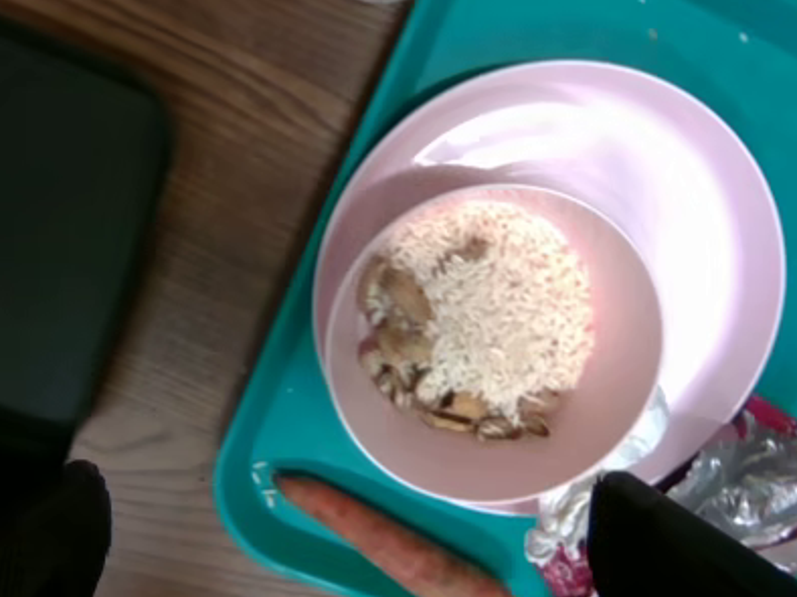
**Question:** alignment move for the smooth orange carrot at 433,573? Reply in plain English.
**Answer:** The move is 1.4 inches to the right and 6.9 inches down.

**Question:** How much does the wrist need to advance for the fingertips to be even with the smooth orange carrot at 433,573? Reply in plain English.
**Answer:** 5.0 inches forward.

